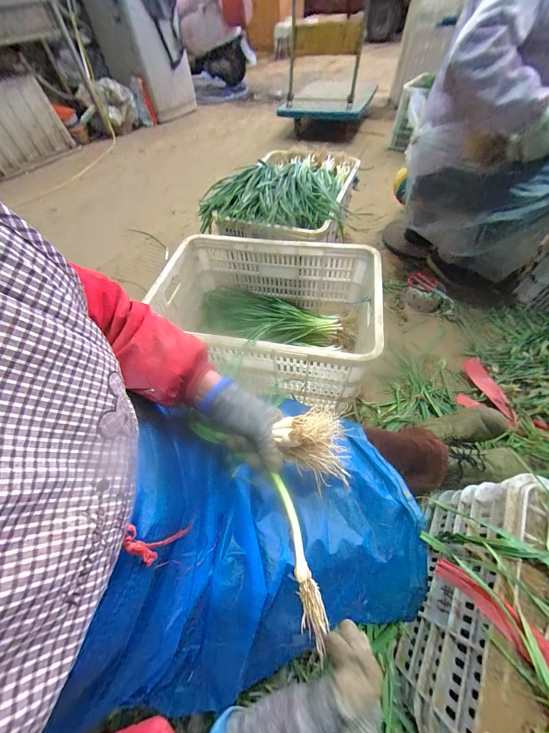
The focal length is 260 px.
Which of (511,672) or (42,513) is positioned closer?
(42,513)

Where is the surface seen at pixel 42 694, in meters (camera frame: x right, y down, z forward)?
(-0.126, 0.177, 0.139)

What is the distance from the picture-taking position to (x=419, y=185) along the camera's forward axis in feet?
3.40

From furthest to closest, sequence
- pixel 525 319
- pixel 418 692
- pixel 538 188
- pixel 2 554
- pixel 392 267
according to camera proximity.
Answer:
pixel 392 267 → pixel 525 319 → pixel 538 188 → pixel 418 692 → pixel 2 554

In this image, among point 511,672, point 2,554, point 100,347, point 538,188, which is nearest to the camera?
point 2,554

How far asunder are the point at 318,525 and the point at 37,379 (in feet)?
1.35

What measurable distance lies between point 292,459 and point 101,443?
0.661ft

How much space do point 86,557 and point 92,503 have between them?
31 mm

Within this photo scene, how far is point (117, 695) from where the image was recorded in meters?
0.26

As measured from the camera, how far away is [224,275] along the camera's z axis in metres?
0.98

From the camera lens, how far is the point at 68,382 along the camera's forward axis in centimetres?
17.3

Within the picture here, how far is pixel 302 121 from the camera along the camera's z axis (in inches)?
84.19

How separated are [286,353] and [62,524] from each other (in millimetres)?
482

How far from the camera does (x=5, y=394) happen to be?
0.471 ft

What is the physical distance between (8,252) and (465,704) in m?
0.68

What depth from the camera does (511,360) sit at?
0.90m

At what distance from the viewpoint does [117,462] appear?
0.20m

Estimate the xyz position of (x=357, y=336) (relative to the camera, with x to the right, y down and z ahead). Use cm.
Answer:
(27.5, -9.9, 84.9)

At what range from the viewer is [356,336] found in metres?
0.85

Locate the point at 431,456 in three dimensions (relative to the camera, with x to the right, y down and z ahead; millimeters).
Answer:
(378, 216, 621)

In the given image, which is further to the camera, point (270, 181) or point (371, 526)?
point (270, 181)

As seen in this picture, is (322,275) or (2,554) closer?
(2,554)

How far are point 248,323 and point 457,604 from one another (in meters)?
0.86
